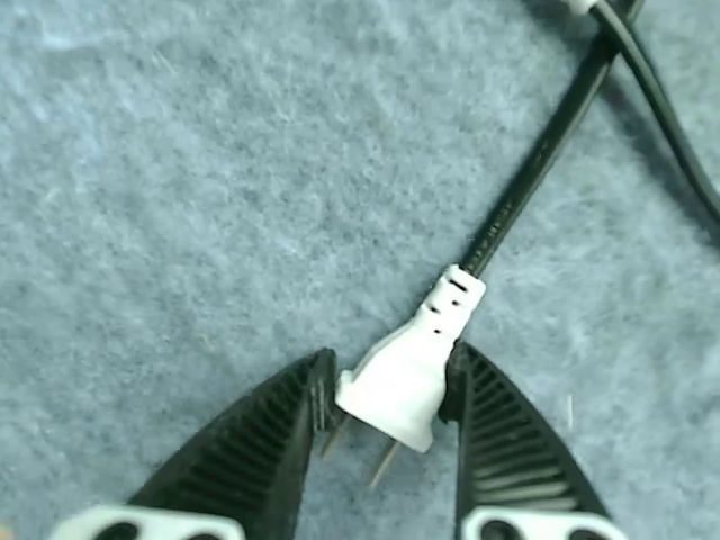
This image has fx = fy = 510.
Estimate how far the white plug at (405, 384) lies from the spot at (366, 104) in the physical scene. (Unit: inches)
=> approximately 2.4 inches
So how far away from us is the white plug at (405, 384) in this picture? (Unit: inches)
=> approximately 4.4 inches
please estimate depth for the spot at (366, 104)
(Unit: inches)
=> approximately 4.1 inches
Tell me: the spot at (253, 446) or the spot at (385, 501), which is nearer the camera?
=> the spot at (253, 446)
Distance of the grey carpet at (170, 170) from the lens? (Unit: inches)
=> approximately 4.3 inches
What distance is the spot at (375, 105) from the camera at? (Unit: inches)
=> approximately 4.2 inches
Could you estimate how far the spot at (168, 209) is from the camera? (Unit: inches)
=> approximately 4.4 inches
Taking 2 inches as the threshold, is the spot at (394, 128) beyond it from the camera?
=> yep
